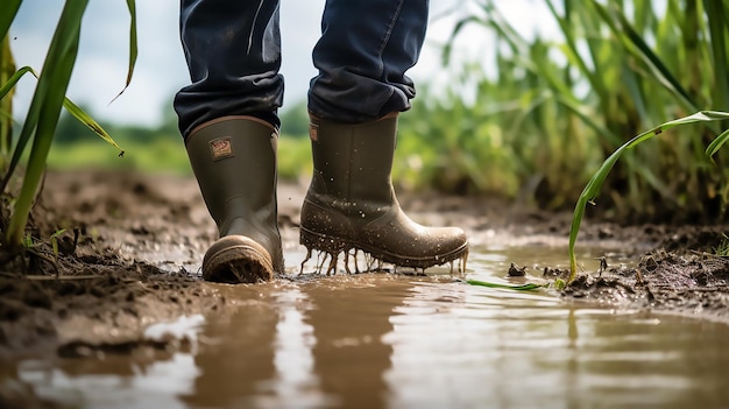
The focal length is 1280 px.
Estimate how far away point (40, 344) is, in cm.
158.9
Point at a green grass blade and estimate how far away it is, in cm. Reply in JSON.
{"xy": [505, 286], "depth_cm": 204.0}
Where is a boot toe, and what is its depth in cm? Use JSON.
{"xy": [236, 261], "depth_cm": 202.4}
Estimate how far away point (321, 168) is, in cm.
227.5
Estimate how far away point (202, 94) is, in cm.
217.4
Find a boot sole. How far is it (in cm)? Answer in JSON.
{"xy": [376, 253], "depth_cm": 229.7}
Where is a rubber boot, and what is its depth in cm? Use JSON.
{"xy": [367, 199], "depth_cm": 228.0}
